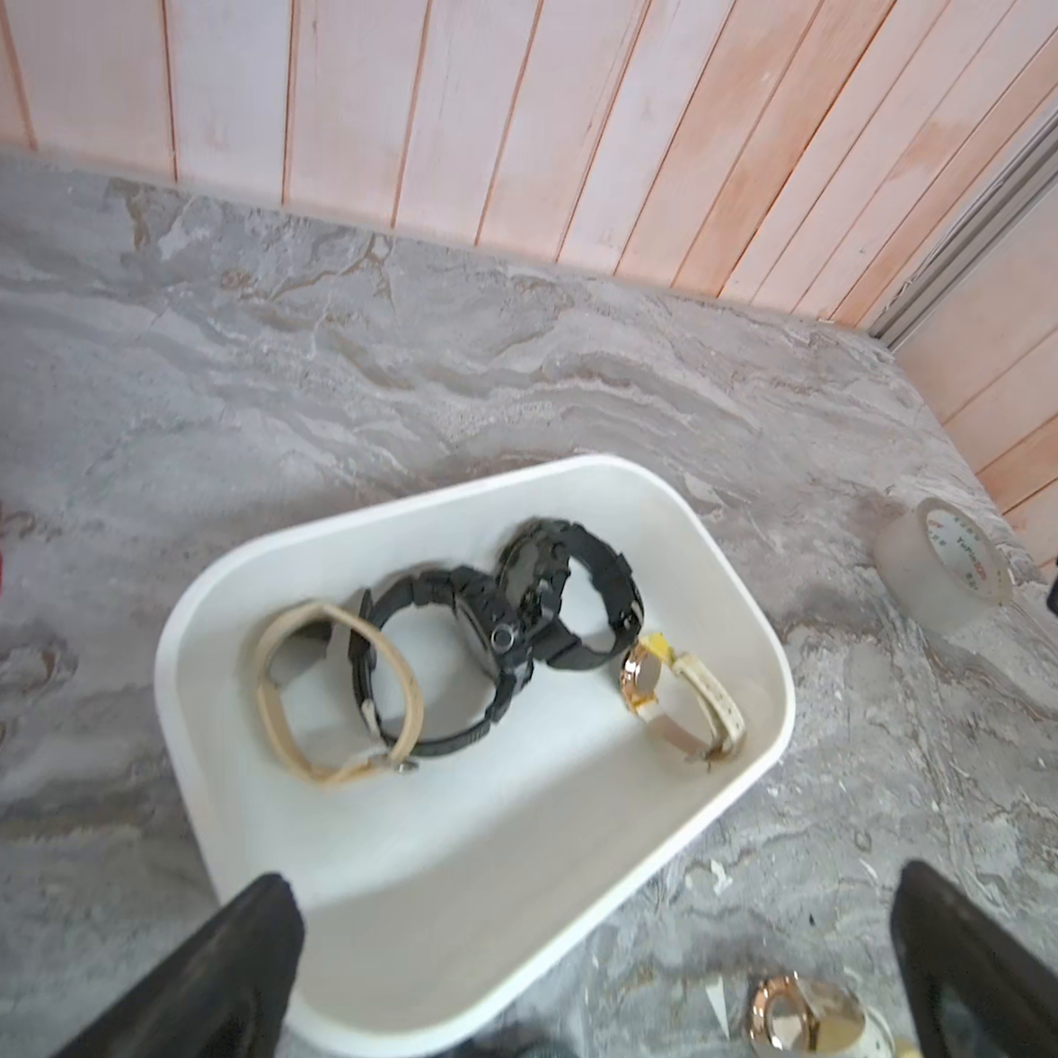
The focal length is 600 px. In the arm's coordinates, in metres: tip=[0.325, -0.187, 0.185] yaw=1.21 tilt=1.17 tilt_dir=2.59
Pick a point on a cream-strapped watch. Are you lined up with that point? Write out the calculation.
Cream-strapped watch: pixel (648, 656)
Spot straight below the gripper: (403, 981)
Error right in the picture ≈ 0.095 m
Error up in the picture ≈ 0.131 m
Picture right, in the arm's axes = (cos(yaw), sin(yaw)) = (cos(1.21), sin(1.21)) = (0.353, 0.936)
Picture up, in the arm's axes = (-sin(yaw), cos(yaw)) = (-0.936, 0.353)
Move = error right × picture right + error up × picture up = 0.095 × (0.353, 0.936) + 0.131 × (-0.936, 0.353) = (-0.089, 0.135) m
New position = tip + move = (0.325, -0.187) + (-0.089, 0.135) = (0.236, -0.052) m
Length of the move = √((-0.089)² + 0.135²) = 0.162 m
Lined up (within 0.02 m)? 0.162 ≥ 0.02, so no
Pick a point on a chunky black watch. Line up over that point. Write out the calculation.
Chunky black watch: pixel (547, 544)
Spot straight below the gripper: (403, 981)
Error right in the picture ≈ 0.027 m
Error up in the picture ≈ 0.157 m
Picture right, in the arm's axes = (cos(yaw), sin(yaw)) = (cos(1.21), sin(1.21)) = (0.353, 0.936)
Picture up, in the arm's axes = (-sin(yaw), cos(yaw)) = (-0.936, 0.353)
Move = error right × picture right + error up × picture up = 0.027 × (0.353, 0.936) + 0.157 × (-0.936, 0.353) = (-0.137, 0.081) m
New position = tip + move = (0.325, -0.187) + (-0.137, 0.081) = (0.188, -0.106) m
Length of the move = √((-0.137)² + 0.081²) = 0.159 m
Lined up already (within 0.02 m)? 0.159 ≥ 0.02, so no
